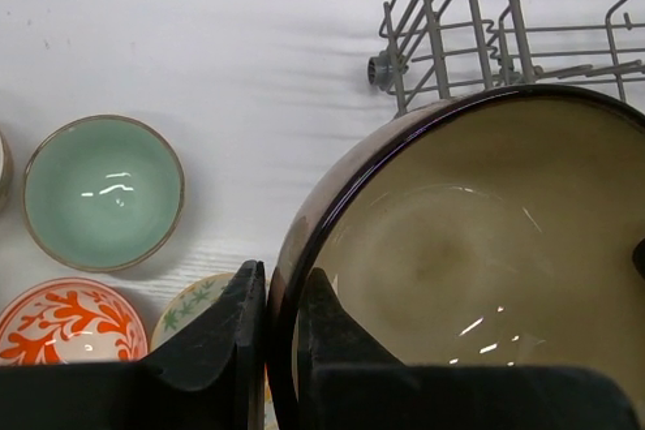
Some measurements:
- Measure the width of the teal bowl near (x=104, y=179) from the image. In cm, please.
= 11.8
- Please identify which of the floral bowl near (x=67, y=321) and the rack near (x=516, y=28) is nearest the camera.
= rack
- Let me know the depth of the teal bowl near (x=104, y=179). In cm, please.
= 41.8
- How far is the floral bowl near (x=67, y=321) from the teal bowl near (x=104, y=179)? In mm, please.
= 118
